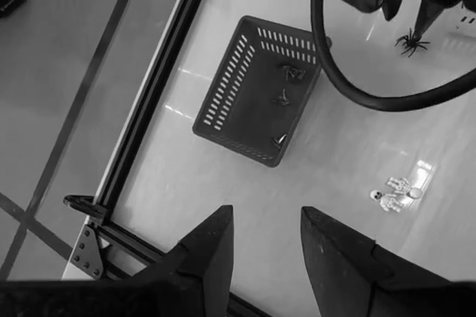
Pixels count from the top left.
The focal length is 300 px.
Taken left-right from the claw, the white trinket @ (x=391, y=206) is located 15.5 cm right.
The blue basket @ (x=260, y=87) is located 30.4 cm from the end effector's fingertips.
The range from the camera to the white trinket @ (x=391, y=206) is 32.6 cm.
